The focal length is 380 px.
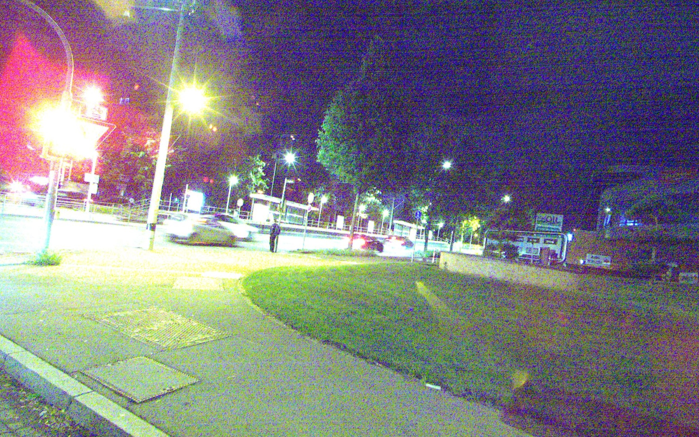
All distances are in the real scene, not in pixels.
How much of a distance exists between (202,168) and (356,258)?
50.7 m

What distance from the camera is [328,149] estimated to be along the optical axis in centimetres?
2455

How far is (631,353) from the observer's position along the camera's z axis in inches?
185

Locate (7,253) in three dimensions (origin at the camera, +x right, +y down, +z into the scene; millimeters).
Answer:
(-8858, 861, 9699)

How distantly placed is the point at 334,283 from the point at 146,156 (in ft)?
146

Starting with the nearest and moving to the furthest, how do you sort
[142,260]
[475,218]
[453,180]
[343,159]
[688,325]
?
[688,325]
[142,260]
[343,159]
[453,180]
[475,218]

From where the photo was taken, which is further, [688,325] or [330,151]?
[330,151]

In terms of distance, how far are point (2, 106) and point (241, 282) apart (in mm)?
52027

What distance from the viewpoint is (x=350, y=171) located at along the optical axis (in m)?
27.7

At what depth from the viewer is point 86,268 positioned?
8.40m

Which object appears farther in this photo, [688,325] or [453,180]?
[453,180]

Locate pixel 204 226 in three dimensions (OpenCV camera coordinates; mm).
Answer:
(-7209, 384, 18755)

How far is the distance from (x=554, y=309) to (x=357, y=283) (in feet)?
11.1

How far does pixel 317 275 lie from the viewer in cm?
885

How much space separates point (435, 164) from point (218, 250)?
25.0 meters

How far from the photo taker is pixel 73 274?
7.27 m

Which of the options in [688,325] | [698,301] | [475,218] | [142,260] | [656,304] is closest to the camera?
[688,325]

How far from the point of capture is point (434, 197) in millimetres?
37644

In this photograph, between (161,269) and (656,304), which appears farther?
(161,269)

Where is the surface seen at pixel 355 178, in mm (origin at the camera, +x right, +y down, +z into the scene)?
(362, -2414, 24264)

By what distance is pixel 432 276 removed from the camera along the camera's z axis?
7.48m

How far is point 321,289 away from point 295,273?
7.93 feet

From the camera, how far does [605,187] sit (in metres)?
56.5
